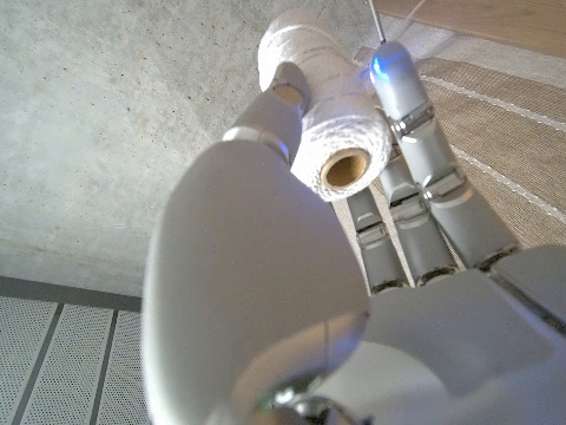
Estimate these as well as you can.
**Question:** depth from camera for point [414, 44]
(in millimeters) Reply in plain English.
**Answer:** The distance from the camera to point [414, 44] is 694 mm.

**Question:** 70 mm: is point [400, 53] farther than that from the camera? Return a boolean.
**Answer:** true

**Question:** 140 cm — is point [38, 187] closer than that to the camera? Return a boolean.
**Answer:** true

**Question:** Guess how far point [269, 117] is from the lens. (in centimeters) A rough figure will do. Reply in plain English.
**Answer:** In this image, the depth of point [269, 117] is roughly 9 cm.

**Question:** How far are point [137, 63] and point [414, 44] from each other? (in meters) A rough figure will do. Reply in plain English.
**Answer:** Straight-line distance, point [137, 63] to point [414, 44]: 0.80 m.

